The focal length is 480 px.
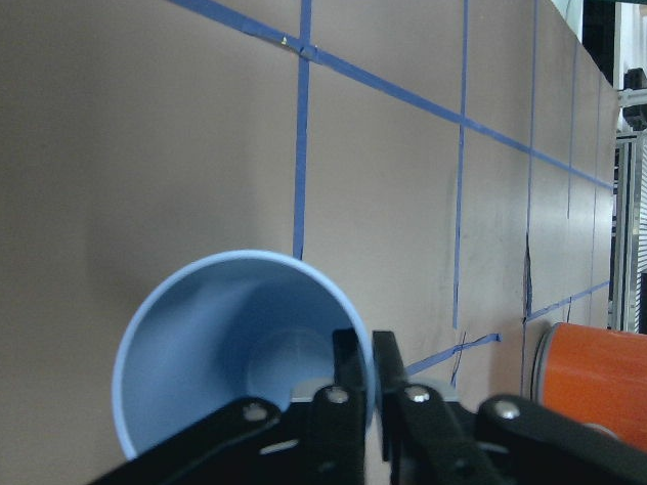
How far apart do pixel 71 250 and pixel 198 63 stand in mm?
111

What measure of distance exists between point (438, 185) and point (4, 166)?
0.36m

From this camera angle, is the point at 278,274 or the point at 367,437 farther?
the point at 367,437

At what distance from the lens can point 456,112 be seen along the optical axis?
474 mm

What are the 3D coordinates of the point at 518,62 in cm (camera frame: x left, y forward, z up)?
(-24.9, 60.7, 23.0)

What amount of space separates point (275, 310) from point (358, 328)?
3.10 inches

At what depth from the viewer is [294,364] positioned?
242 millimetres

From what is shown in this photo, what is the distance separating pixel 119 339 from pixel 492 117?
1.561 ft

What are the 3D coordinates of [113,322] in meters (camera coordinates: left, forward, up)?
(0.094, 0.216, -0.036)

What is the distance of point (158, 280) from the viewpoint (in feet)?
0.76

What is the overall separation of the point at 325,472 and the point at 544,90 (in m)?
0.74

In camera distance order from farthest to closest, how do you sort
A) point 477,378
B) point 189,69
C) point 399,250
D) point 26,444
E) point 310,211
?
point 477,378, point 399,250, point 310,211, point 189,69, point 26,444

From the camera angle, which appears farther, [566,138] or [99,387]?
[566,138]

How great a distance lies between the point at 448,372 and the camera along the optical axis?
1.606 feet

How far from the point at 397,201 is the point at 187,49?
213 mm

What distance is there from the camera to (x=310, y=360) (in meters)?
0.24

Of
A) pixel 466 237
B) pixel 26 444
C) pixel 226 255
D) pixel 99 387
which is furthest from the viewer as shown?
pixel 466 237

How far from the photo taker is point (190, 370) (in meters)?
0.19

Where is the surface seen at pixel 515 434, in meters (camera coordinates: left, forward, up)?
(-0.039, 0.097, -0.039)

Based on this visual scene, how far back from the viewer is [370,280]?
0.37m

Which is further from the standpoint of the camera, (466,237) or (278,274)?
(466,237)

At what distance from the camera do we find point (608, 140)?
1097mm

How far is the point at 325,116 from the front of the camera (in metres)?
0.32
